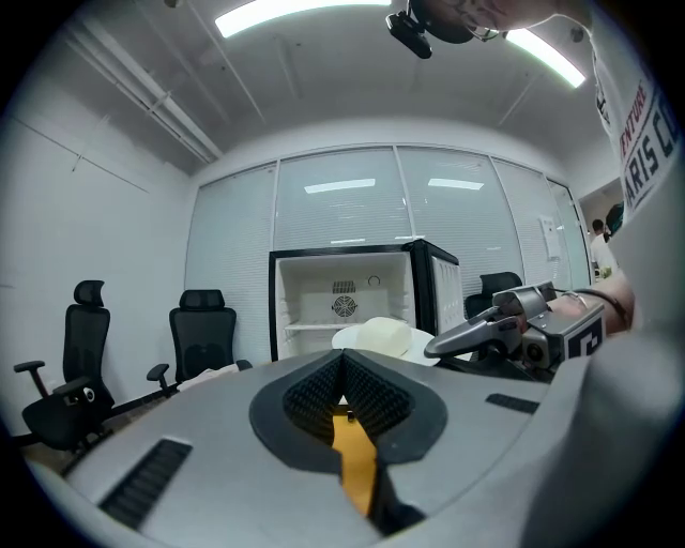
* **the fridge @ [346, 300] distance from viewpoint:** 579 mm
* **point [469, 161] camera range:** 1114 mm
* **point [288, 160] z distance from camera:** 1269 mm
* **distance between the fridge @ [346, 300] and the plate @ [421, 348]:** 415 mm
* **the plate @ [421, 348] z distance from camera:** 173 mm
* **estimated depth of point [404, 211]:** 1100 mm
* **estimated 3D distance, point [469, 161] to point [204, 361]:** 2731 mm
* **point [204, 361] vs point [466, 196] closest:** point [204, 361]
